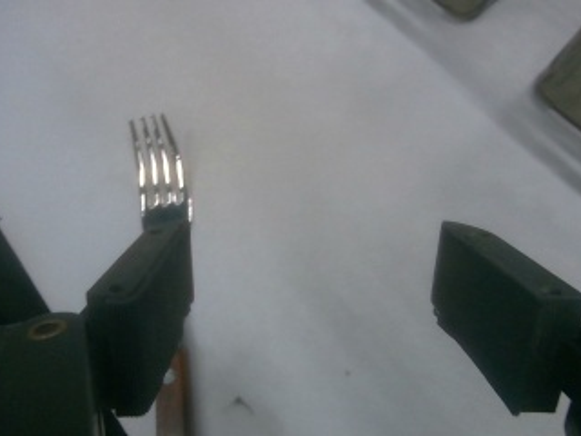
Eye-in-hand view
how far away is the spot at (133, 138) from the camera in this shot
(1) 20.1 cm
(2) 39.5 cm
(1)
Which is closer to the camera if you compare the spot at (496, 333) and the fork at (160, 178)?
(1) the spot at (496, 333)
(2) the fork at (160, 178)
(1)
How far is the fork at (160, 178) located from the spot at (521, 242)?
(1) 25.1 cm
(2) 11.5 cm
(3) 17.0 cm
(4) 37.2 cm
(3)
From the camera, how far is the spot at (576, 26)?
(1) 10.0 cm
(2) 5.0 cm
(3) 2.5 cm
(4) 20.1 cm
(4)
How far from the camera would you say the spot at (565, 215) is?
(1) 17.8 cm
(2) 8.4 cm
(1)
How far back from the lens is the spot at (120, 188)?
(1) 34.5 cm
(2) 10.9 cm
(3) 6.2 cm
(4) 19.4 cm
(4)
